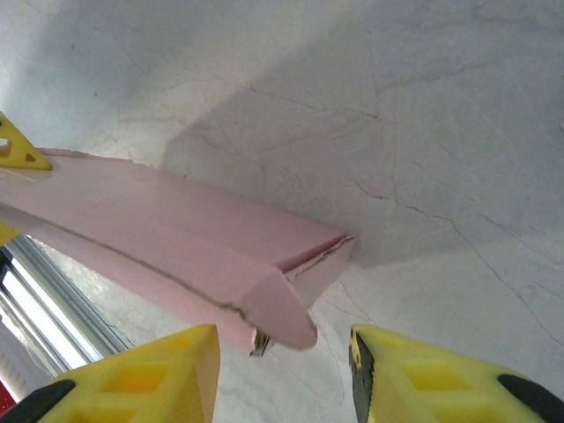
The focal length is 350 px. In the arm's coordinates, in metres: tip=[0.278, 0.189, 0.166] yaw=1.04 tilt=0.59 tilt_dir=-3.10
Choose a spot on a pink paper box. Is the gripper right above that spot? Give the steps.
Pink paper box: at (226, 260)
Spot straight below the gripper: (303, 324)
Gap right in the picture ~ -0.027 m
Gap up in the picture ~ 0.020 m
Picture right, in the arm's axes = (cos(yaw), sin(yaw)) = (cos(1.04), sin(1.04)) = (0.506, 0.862)
Picture up, in the arm's axes = (-sin(yaw), cos(yaw)) = (-0.862, 0.506)
Move = gap right * picture right + gap up * picture up = -0.027 * (0.506, 0.862) + 0.020 * (-0.862, 0.506) = (-0.031, -0.013) m
Target = tip + move = (0.278, 0.189) + (-0.031, -0.013) = (0.247, 0.176) m
Length of the move = sqrt((-0.031)**2 + (-0.013)**2) = 0.034 m
Lined up (within 0.02 m)? 0.034 >= 0.02, so no
